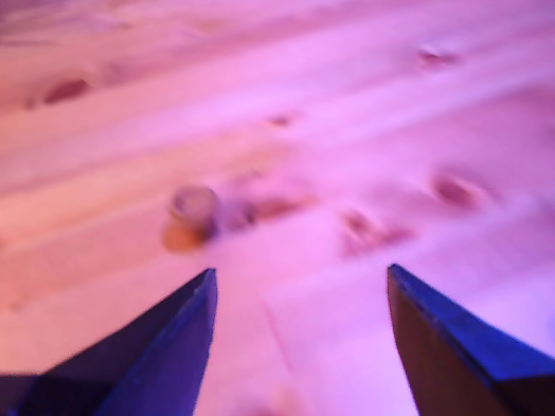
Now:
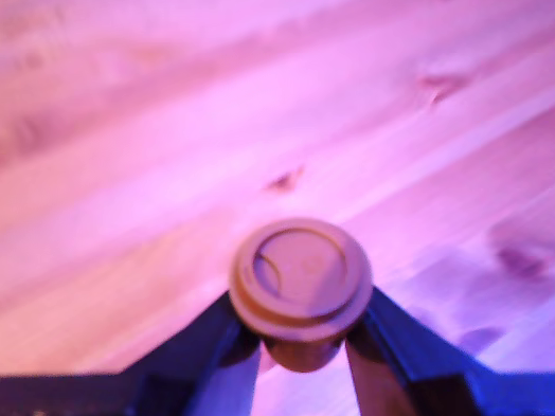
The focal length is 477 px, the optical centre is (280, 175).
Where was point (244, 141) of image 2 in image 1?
[261, 90]
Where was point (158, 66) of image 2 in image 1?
[212, 34]
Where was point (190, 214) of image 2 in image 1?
[208, 134]
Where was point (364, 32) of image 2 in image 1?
[384, 17]
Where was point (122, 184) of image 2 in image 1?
[166, 110]
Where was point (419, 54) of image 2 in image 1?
[426, 36]
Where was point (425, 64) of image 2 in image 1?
[427, 44]
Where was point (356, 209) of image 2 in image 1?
[333, 143]
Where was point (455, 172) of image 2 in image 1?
[423, 125]
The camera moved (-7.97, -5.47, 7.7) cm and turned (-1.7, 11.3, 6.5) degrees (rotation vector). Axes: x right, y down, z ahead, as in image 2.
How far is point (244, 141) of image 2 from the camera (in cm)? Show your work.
Match in image 1: (261, 90)
Lens distortion: small
With the camera's turn undone = (261, 90) rotated by (1.7, -11.3, -6.5) degrees = (154, 81)
Disparity in x = 154 − 244 = -90 px
Pixels from centre = 154 − 280 = -126 px
Depth = (focal length × move right − pixels from centre × move ahead) ÷ disparity = (477 × (-7.97) − (-126) × 7.7) ÷ (-90) = (-3801.69 − (-970.2)) ÷ (-90) = -2831.49 ÷ (-90) = 31.5 cm
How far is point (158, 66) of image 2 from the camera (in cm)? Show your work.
Match in image 1: (212, 34)
Lens distortion: small
With the camera's turn undone = (212, 34) rotated by (1.7, -11.3, -6.5) degrees = (93, 25)
Disparity in x = 93 − 158 = -65 px
Pixels from centre = 93 − 280 = -187 px
Depth = (focal length × move right − pixels from centre × move ahead) ÷ disparity = (477 × (-7.97) − (-187) × 7.7) ÷ (-65) = (-3801.69 − (-1439.9)) ÷ (-65) = -2361.79 ÷ (-65) = 36.3 cm
